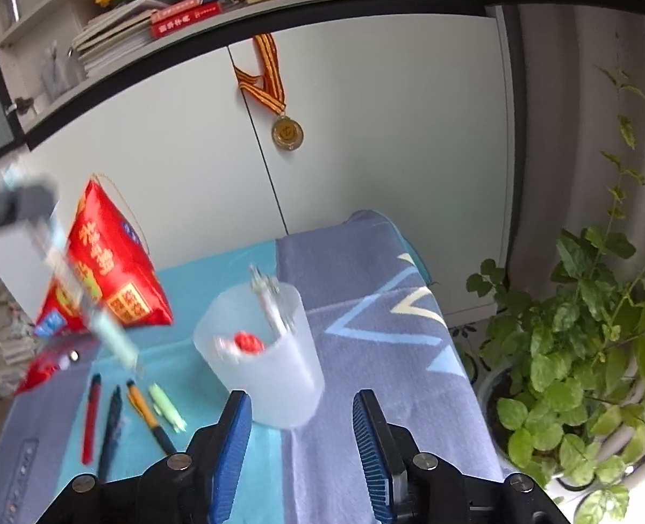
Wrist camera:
As for the spot at pixel (x=205, y=47) and the spot at pixel (x=299, y=322), the farther away is the spot at pixel (x=205, y=47).
The actual distance between the spot at pixel (x=299, y=322) and the spot at pixel (x=510, y=235) is close to 0.777 meters.
The distance between the lens and the spot at pixel (x=408, y=352) is 0.267 meters.
